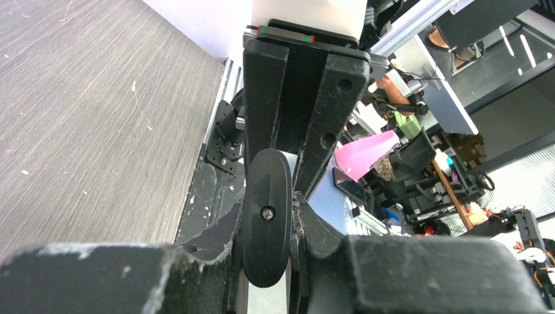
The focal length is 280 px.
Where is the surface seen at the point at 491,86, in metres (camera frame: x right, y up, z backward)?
(2.607, 0.869, -3.411)

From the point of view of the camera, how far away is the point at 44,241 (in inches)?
11.58

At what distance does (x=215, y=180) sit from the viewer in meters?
0.520

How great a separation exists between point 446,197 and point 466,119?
6.861 feet

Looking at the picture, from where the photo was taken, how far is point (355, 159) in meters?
0.899

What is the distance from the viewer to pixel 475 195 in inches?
92.82

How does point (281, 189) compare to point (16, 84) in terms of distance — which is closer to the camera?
point (281, 189)

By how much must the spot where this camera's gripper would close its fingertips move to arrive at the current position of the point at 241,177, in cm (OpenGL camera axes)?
(-6.9, -2.2, -42.4)

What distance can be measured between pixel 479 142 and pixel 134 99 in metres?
3.689

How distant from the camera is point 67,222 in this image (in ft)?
1.042

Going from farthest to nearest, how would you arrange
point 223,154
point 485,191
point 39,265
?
point 485,191 → point 223,154 → point 39,265

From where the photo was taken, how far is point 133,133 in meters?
0.444

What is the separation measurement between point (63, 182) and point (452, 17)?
105.0 centimetres

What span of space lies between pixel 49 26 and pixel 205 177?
0.339 m

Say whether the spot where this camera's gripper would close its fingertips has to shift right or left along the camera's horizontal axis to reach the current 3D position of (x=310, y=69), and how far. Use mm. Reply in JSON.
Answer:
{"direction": "right", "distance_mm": 21}

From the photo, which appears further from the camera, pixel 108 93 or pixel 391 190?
pixel 391 190

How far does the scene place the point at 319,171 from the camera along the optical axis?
0.552 ft

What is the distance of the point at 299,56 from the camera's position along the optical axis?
0.146m

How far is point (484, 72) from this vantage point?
3543 millimetres

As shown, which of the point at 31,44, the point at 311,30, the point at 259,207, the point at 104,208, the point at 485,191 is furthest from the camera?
the point at 485,191

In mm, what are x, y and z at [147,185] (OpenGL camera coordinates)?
(-192, -41, -415)

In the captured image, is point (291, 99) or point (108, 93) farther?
point (108, 93)

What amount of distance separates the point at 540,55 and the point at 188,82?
4238mm

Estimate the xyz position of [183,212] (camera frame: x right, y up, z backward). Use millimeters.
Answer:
(-145, -84, -436)

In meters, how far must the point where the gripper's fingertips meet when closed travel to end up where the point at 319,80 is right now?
0.066

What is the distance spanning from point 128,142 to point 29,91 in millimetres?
132

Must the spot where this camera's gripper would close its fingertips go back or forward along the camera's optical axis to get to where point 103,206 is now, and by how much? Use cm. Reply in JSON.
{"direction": "forward", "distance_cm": 20.6}
